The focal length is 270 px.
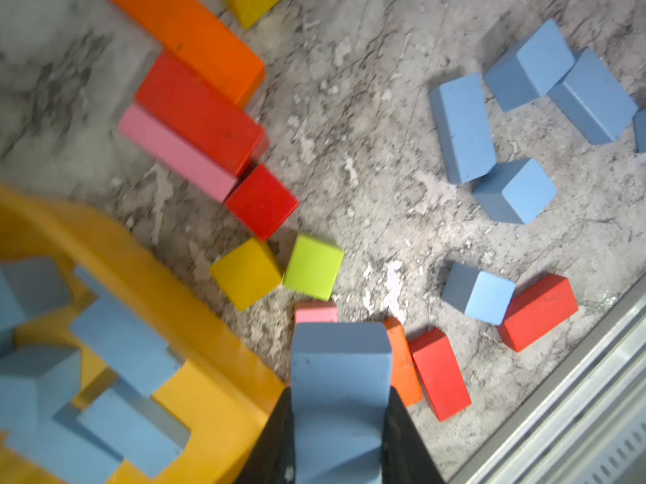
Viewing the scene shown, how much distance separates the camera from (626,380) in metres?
0.234

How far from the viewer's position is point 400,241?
19.1 cm

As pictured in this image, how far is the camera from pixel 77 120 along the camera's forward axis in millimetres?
158

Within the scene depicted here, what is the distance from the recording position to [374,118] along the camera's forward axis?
17.7 cm

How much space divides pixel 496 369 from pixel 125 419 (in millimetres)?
267

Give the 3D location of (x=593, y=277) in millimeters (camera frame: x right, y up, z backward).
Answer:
(225, -28, -216)

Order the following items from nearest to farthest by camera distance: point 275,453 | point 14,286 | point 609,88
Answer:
1. point 275,453
2. point 14,286
3. point 609,88

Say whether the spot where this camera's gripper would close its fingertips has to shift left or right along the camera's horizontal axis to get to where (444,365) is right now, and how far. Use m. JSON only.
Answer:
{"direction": "right", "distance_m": 0.085}

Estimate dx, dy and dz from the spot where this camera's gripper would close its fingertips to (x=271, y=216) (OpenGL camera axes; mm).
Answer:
(-31, 65, -55)

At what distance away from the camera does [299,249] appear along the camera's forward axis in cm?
15.3

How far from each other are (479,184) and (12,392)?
295mm

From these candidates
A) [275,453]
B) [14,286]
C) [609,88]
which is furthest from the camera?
[609,88]

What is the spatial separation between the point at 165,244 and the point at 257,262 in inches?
2.54

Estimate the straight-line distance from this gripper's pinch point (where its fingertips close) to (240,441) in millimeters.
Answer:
144

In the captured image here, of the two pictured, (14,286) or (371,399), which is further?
(14,286)

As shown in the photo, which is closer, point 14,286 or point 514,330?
point 14,286

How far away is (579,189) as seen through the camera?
20.3cm

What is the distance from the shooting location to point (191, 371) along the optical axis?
18.2 cm

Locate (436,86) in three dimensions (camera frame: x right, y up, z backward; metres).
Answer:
(0.076, 0.097, -0.179)

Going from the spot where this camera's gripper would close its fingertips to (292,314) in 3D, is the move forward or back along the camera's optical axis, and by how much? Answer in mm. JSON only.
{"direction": "forward", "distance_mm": 94}

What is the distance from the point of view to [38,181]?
15.9cm

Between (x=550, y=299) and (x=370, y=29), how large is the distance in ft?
0.716

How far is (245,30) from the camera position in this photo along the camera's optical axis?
0.160 meters

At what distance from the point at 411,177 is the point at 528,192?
72mm

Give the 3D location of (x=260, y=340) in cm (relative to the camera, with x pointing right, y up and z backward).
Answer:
(-4.3, -6.4, -18.8)

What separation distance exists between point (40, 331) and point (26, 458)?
77mm
